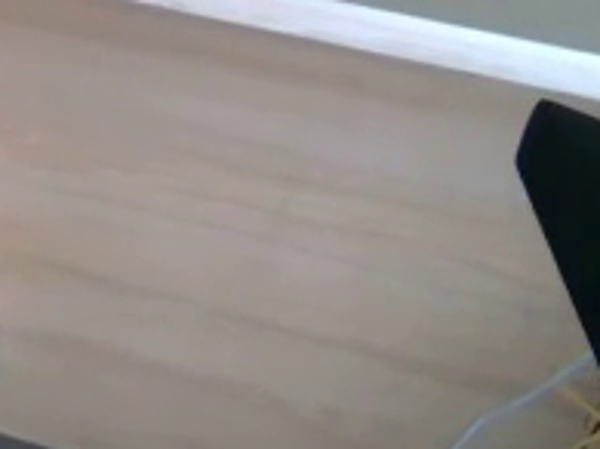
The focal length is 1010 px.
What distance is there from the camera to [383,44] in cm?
39.4

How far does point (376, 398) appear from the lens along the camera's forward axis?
45.65 inches

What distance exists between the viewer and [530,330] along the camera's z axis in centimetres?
107.7

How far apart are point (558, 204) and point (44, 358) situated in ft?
3.627

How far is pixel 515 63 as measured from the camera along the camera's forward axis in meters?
0.396

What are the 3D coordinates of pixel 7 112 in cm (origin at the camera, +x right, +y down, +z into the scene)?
(-28.6, -10.8, 95.3)

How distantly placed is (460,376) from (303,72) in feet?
1.290

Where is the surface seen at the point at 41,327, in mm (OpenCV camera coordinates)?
(-301, 124, 1145)

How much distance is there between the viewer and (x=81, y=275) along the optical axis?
108.4 cm

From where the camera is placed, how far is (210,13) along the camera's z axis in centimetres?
39.0

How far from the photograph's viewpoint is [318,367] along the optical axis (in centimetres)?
113.9

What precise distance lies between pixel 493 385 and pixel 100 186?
46.0cm

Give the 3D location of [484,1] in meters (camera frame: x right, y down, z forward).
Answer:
(0.068, -0.086, 0.412)

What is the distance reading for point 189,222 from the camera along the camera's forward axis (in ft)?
3.368

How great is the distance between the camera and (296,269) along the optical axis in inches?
41.52
